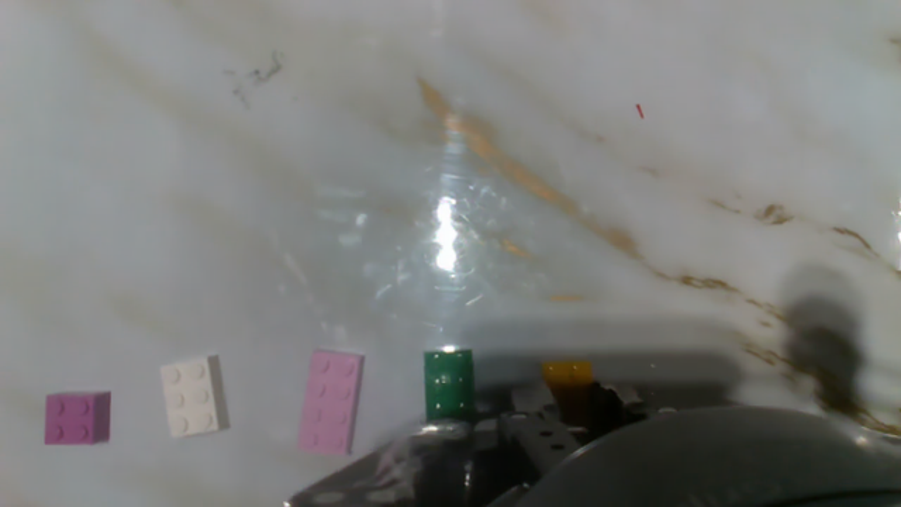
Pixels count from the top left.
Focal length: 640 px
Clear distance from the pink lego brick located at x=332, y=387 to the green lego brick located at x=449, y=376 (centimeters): 2.0
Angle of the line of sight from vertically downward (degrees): 5
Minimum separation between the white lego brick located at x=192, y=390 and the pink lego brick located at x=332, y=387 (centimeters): 2.5
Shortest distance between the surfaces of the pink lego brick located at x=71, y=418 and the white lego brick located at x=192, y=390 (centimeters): 2.1
